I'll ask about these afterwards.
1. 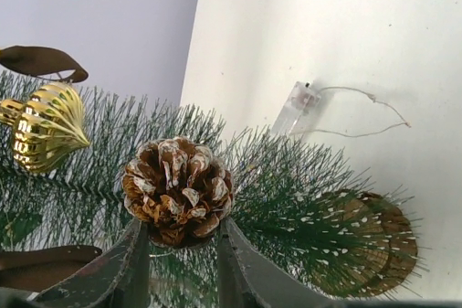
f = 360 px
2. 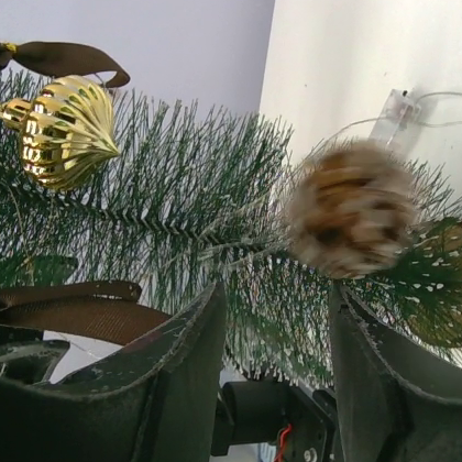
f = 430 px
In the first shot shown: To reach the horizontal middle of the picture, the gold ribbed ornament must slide right.
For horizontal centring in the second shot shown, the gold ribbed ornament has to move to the right.
